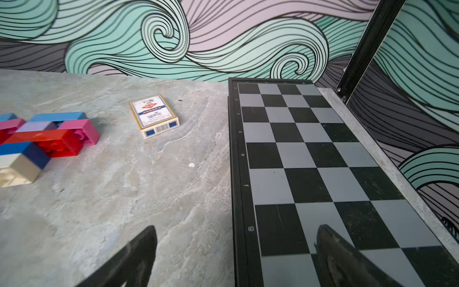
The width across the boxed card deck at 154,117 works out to 54 mm.
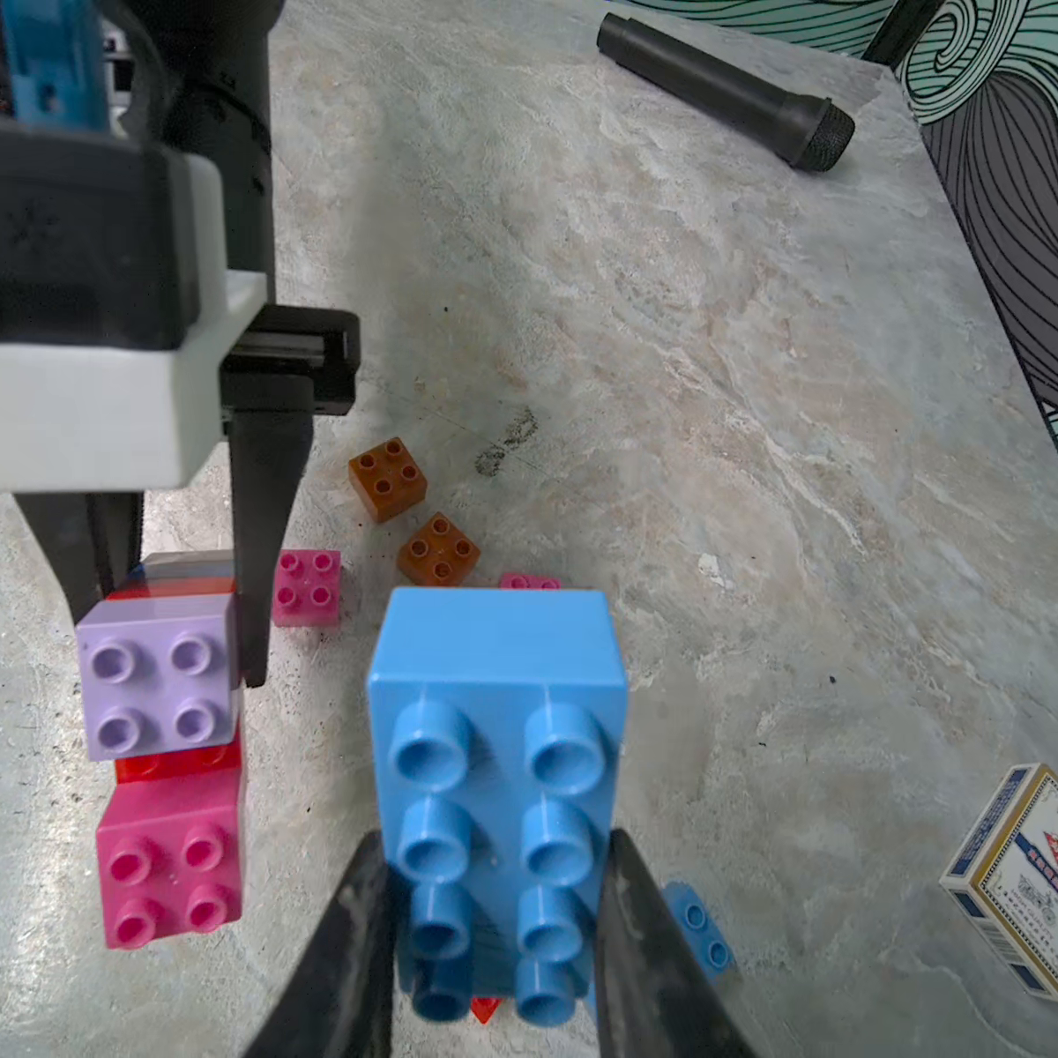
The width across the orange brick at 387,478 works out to 34 mm.
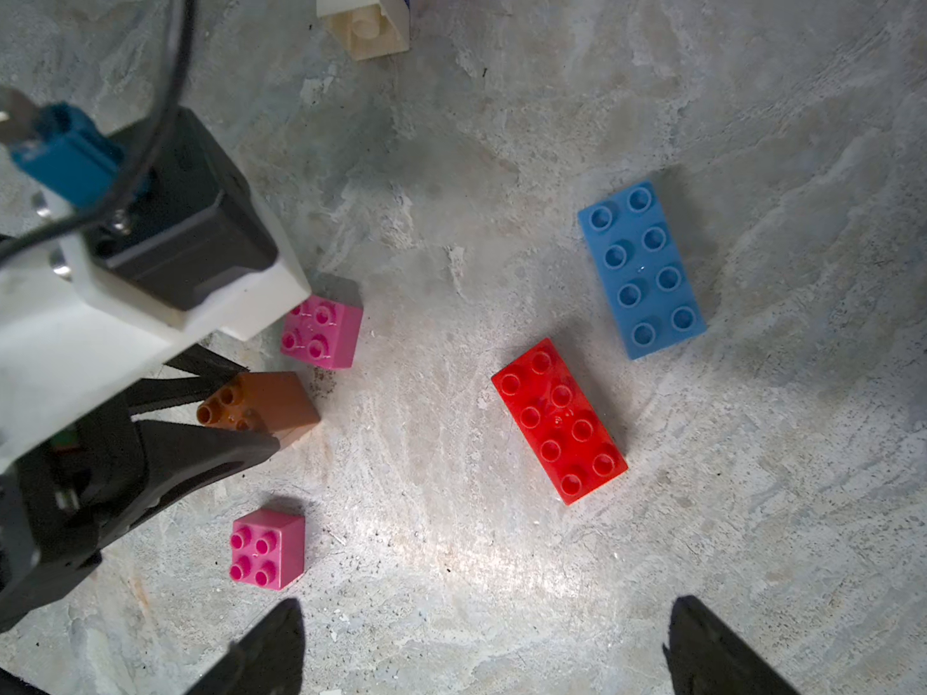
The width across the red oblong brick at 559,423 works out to 31 mm.
